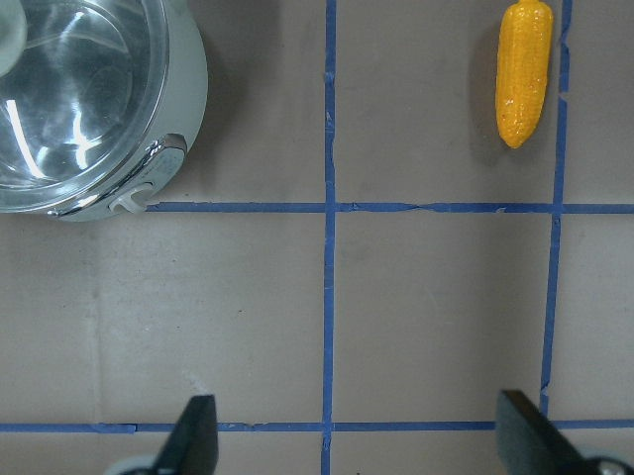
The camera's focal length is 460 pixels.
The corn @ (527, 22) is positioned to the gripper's right.
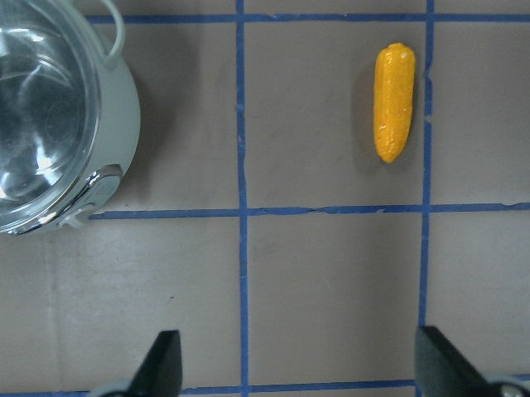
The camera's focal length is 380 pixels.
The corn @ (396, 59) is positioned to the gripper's right.
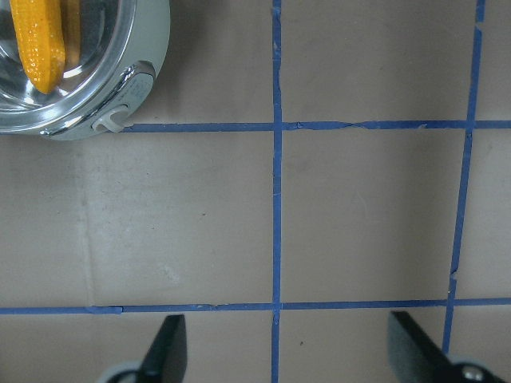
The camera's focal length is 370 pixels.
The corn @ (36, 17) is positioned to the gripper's left.
